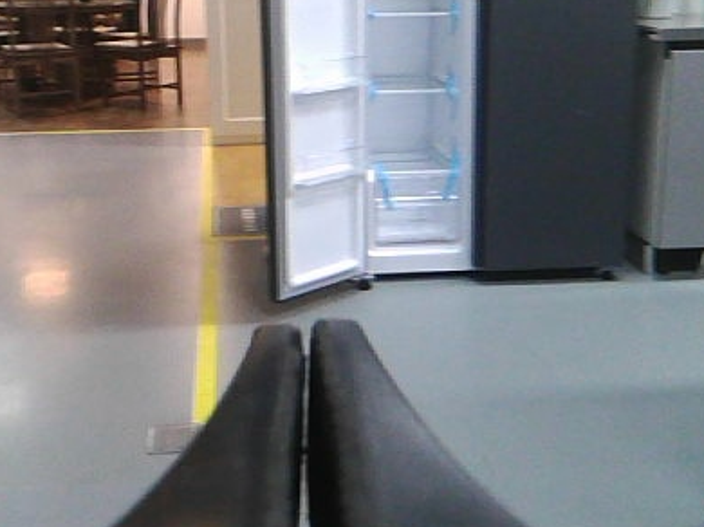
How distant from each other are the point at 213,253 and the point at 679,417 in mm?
1683

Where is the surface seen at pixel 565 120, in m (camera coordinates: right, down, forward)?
(0.660, -0.445, 2.776)

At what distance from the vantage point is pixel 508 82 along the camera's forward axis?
271.4 centimetres

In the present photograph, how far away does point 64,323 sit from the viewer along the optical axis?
101.71 inches

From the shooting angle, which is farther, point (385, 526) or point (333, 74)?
point (333, 74)

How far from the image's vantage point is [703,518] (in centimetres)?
172.5

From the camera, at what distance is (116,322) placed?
2.595 metres

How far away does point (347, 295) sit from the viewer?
2.807m

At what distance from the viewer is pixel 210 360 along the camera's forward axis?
7.683 ft

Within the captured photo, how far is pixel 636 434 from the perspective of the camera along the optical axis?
6.586ft

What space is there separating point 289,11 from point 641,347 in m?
1.290

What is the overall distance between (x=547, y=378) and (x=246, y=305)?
925mm

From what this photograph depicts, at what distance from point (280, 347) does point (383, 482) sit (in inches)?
1.24

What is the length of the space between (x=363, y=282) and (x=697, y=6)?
166.5 cm

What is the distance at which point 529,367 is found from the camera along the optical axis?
2.316 m

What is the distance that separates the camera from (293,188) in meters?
2.526

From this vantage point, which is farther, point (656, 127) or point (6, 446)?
point (656, 127)

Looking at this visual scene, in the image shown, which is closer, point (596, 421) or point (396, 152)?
point (596, 421)

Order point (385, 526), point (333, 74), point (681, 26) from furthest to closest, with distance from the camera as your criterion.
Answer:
point (681, 26) > point (333, 74) > point (385, 526)

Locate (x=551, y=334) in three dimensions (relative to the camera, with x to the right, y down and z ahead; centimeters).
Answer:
(53.9, 18.9, 250.4)

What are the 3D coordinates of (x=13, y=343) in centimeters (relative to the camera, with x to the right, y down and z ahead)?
(-92.8, 21.9, 245.8)

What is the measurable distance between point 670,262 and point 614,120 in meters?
0.537

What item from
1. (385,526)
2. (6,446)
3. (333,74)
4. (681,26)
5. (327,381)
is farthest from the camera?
(681,26)
